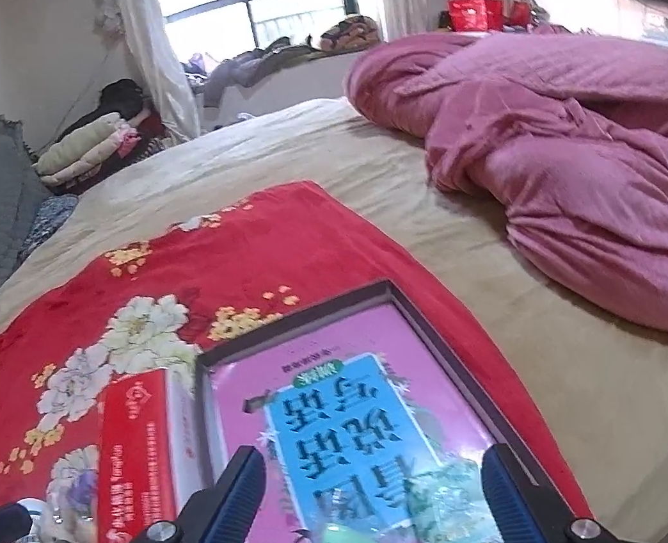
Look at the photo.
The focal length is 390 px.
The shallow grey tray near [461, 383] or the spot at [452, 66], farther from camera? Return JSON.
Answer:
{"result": "spot at [452, 66]"}
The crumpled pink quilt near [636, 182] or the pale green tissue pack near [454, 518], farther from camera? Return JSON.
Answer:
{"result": "crumpled pink quilt"}
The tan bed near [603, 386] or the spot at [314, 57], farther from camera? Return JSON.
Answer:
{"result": "spot at [314, 57]"}
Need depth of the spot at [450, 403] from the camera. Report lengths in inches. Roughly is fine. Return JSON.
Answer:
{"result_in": 12}
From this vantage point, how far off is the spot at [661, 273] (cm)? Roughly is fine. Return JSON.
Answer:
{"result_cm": 29}
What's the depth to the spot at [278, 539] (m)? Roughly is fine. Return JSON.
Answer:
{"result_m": 0.23}
